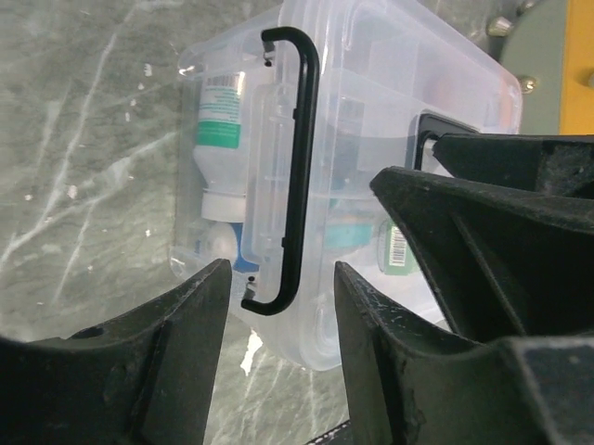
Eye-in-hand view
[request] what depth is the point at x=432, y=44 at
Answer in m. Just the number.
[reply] 0.176
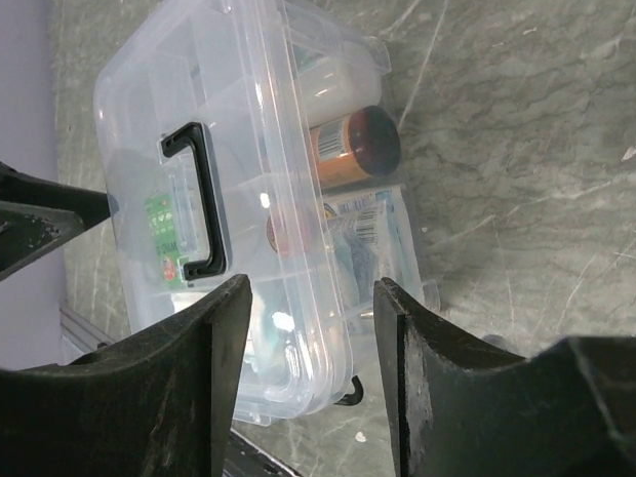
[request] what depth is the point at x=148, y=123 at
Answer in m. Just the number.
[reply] 0.244
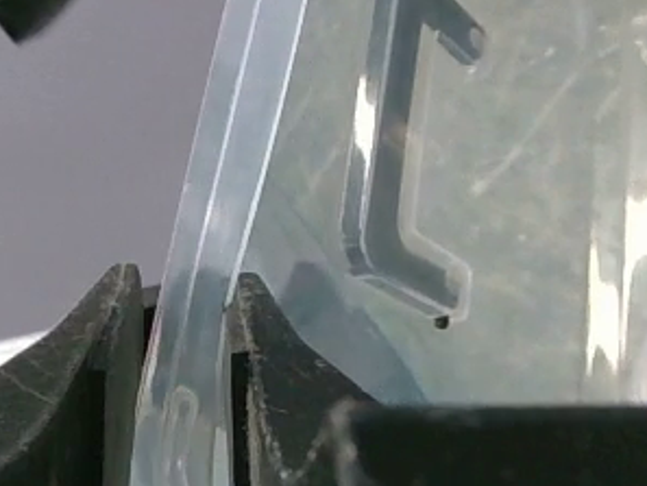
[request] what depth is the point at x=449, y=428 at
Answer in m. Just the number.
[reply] 0.035
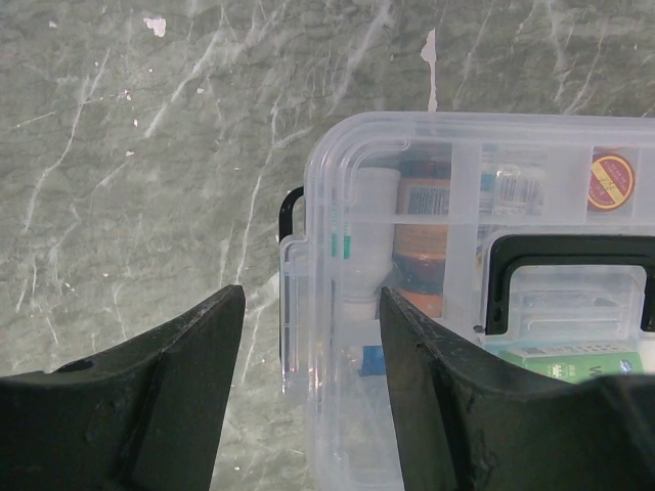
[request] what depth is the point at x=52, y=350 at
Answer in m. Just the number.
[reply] 0.278
